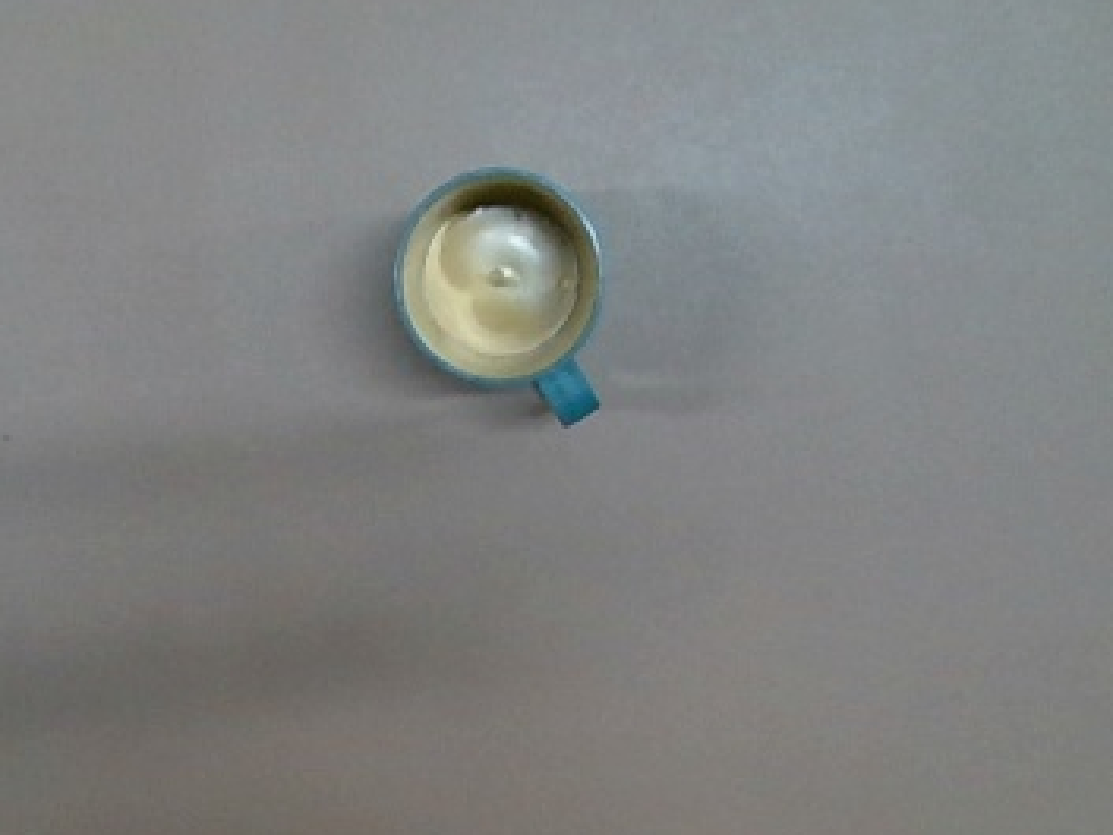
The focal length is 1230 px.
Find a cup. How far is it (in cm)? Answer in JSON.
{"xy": [496, 266], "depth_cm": 56.7}
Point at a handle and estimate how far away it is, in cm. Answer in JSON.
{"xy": [565, 392], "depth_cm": 53.3}
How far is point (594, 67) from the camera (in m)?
0.548
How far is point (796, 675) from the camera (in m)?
0.599
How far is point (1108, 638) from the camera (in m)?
0.585
